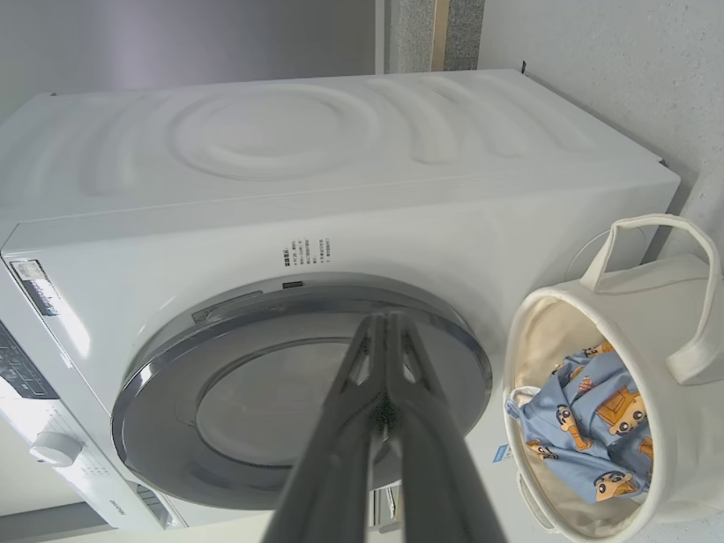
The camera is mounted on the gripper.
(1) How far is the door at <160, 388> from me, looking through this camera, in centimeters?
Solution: 48.3 cm
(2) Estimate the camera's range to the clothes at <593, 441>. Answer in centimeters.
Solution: 41.7 cm
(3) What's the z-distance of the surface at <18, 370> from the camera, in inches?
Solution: 18.6 in
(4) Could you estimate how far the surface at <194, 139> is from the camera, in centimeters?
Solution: 51.2 cm
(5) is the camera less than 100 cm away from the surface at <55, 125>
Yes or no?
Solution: Yes
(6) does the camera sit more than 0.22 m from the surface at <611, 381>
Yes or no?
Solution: Yes
